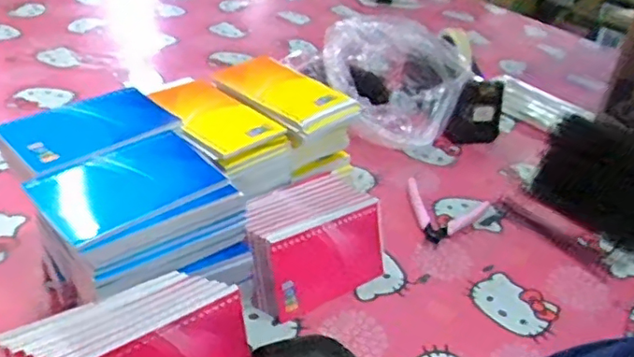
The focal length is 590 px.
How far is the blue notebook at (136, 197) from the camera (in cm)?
45.7
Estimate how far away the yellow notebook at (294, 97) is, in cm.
60.6
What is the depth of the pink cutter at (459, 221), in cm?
69.9
